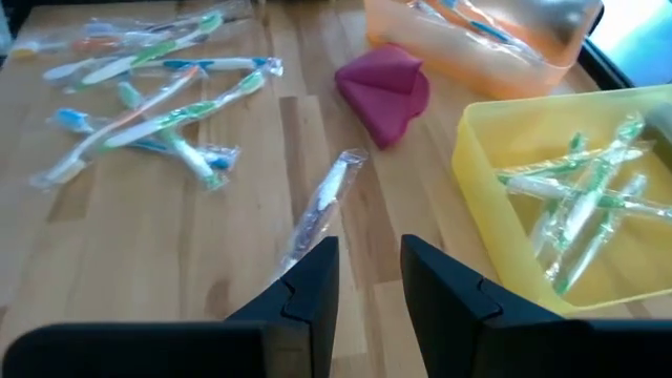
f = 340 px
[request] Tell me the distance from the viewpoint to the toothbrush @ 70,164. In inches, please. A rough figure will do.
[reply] 12 inches.
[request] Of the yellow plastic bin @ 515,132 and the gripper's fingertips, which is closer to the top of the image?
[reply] The yellow plastic bin @ 515,132.
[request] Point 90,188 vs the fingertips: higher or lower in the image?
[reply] Higher.
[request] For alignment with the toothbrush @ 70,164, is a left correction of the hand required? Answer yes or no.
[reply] Yes.
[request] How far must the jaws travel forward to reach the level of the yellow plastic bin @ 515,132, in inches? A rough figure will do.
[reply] 10 inches.
